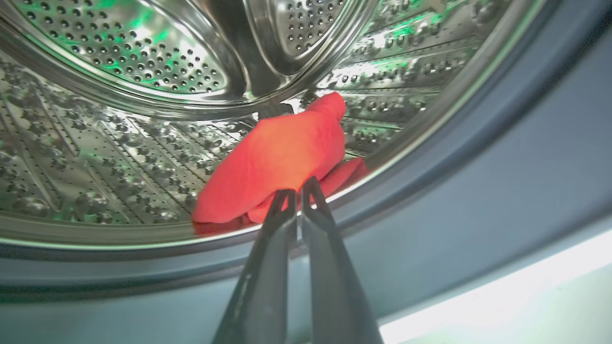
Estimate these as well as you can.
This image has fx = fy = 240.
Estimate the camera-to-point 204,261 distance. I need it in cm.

13.7

